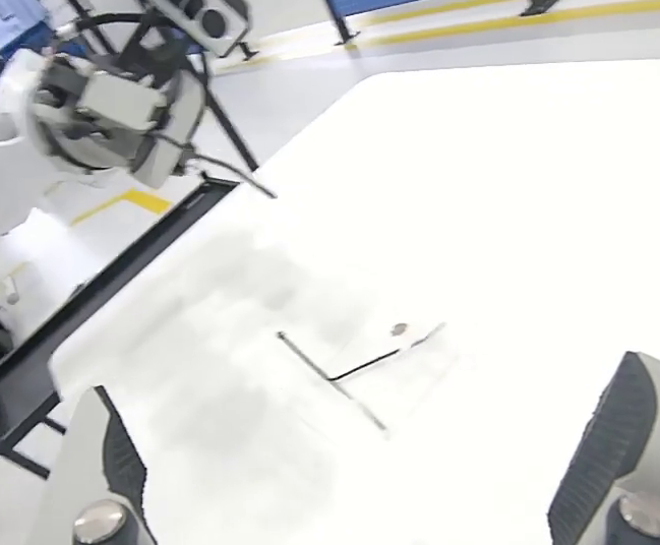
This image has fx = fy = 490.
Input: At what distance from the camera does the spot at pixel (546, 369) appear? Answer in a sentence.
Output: Along the camera's viewing axis, the spot at pixel (546, 369) is 271 mm out.
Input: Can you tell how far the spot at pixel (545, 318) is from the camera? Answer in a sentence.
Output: The depth of the spot at pixel (545, 318) is 296 mm.
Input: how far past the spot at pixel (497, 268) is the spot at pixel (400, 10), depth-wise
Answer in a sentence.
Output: The distance from the camera to the spot at pixel (400, 10) minus the distance to the spot at pixel (497, 268) comes out to 1582 mm.
